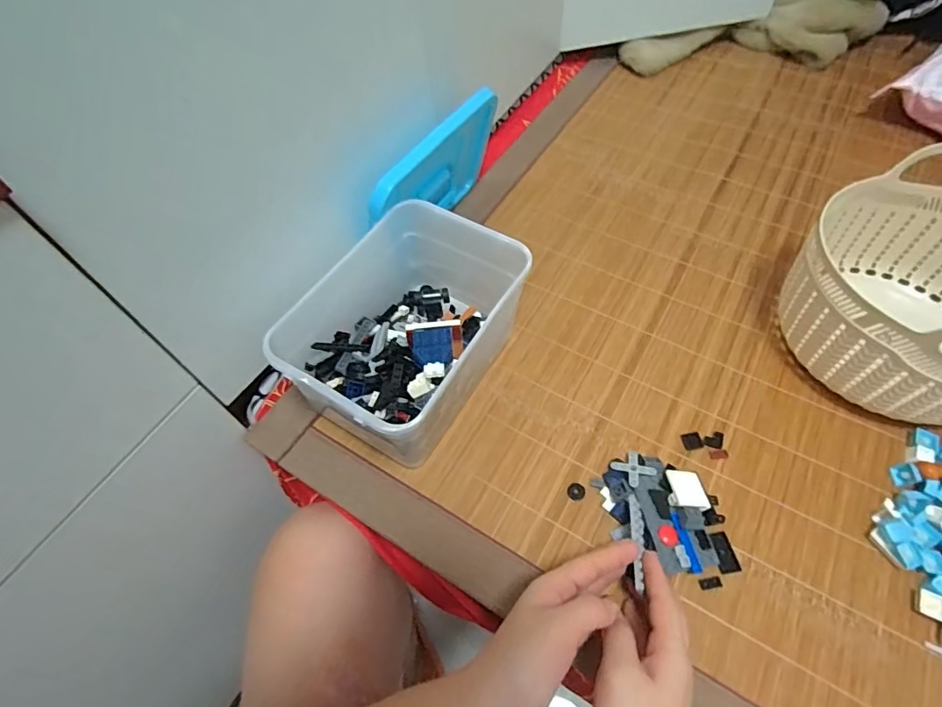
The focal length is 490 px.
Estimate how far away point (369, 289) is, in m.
0.401
